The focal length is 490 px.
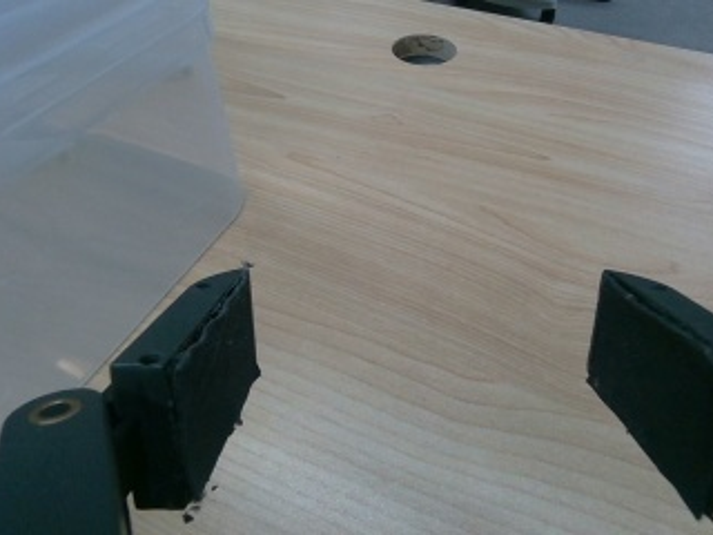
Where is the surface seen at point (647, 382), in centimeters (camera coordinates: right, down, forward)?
(4.8, 1.9, 7.8)

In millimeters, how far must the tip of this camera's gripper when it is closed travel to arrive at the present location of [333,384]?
93

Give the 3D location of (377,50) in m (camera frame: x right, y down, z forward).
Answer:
(0.017, -0.168, 0.373)

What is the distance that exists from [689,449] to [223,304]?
0.077m

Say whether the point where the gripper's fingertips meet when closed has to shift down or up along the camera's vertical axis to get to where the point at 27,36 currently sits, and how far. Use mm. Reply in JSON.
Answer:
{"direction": "up", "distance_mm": 71}

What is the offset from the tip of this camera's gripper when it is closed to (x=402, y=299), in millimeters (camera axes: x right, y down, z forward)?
(6, 8, 107)

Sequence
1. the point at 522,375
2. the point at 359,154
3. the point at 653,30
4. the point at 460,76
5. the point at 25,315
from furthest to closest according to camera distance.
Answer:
1. the point at 653,30
2. the point at 460,76
3. the point at 359,154
4. the point at 522,375
5. the point at 25,315

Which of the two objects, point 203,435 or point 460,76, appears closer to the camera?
point 203,435

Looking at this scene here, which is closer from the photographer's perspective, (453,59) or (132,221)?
(132,221)

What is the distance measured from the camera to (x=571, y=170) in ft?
0.899

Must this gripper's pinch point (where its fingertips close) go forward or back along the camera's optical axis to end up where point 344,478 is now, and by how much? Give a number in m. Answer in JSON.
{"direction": "forward", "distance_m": 0.058}

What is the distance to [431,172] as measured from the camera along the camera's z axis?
27.6 cm

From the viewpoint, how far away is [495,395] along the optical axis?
7.37 inches

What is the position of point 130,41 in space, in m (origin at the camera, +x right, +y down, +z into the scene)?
(-0.074, -0.074, 0.161)

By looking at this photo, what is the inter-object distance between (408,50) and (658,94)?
18.3 centimetres

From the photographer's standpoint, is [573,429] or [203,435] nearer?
[203,435]

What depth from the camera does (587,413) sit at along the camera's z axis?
181 mm

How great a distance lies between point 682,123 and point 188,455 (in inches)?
13.82

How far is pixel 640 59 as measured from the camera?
35.5 centimetres

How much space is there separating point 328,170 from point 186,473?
8.93 inches

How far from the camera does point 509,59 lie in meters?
0.360

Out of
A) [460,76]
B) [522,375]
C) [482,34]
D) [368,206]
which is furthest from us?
[482,34]

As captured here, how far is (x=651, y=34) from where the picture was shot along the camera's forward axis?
161.4 cm

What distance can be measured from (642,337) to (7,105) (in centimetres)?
16.3

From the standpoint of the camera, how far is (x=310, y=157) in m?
0.288

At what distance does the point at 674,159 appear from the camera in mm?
277

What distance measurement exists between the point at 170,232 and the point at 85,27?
8.8 centimetres
